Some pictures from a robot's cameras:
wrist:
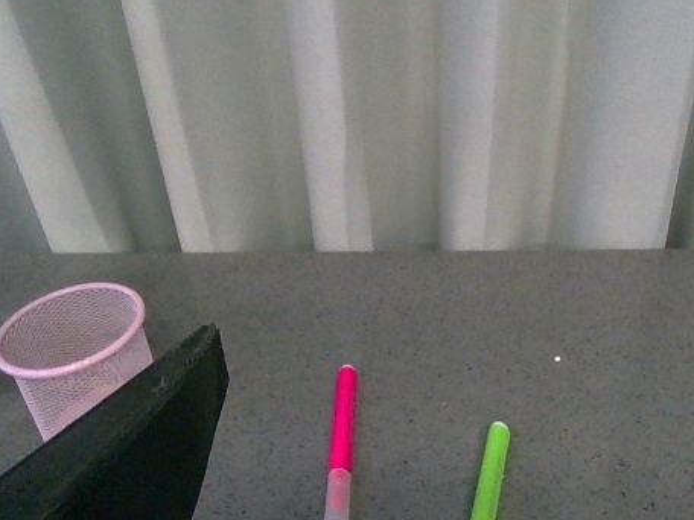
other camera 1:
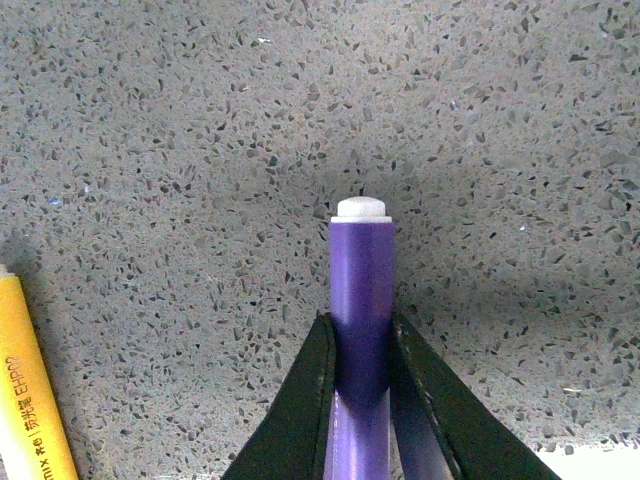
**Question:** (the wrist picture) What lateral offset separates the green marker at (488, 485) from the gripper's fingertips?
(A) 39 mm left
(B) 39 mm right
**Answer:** B

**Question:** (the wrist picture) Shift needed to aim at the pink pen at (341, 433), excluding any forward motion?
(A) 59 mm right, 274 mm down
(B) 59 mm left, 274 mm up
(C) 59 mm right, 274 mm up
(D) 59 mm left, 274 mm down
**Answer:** D

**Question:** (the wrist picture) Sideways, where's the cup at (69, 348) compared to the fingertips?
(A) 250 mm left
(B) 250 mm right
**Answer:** A

